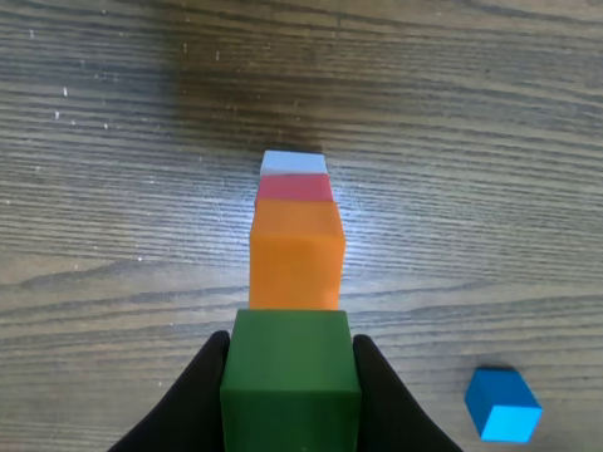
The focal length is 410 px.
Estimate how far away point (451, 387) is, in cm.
23.5
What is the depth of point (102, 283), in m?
0.21
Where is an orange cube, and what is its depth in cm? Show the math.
Position in the image: (297, 227)
Edge pixels: (250, 253), (343, 255)
Size in the image = √((343 - 250)² + (255 - 253)²) = 93 px
True size ≈ 2.6 cm
Distance from the camera = focal length · true size / size in the image = 410 · 2.6 / 93 = 11.5 cm
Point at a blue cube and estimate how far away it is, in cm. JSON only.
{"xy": [504, 407], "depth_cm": 20.7}
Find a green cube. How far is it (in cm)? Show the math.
Position in the image: (292, 384)
Edge pixels: (222, 381), (357, 381)
Size in the image = 357 - 222 = 135 px
True size ≈ 2.5 cm
Distance from the camera = focal length · true size / size in the image = 410 · 2.5 / 135 = 7.6 cm
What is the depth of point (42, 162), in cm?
18.2
